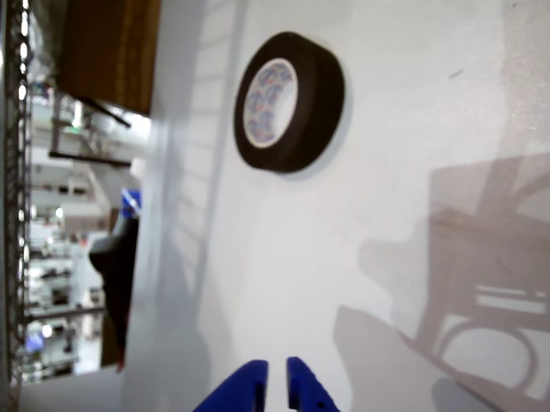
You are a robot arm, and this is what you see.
- the point at (252, 160) to the point at (305, 215) straight line (cm): 3.7
- estimated depth of the point at (252, 160) (cm): 14.5
- direct distance the point at (461, 193)–the point at (200, 372) (cm): 23.1
- spatial distance the point at (431, 209) to the point at (481, 99) (cm): 3.3
- range delta the point at (200, 372) minus the point at (431, 209) (cm): 14.4
- depth diff the point at (305, 215) - the point at (398, 282) (cm): 3.6
- sensor-to-point at (461, 193) distance (cm): 8.7
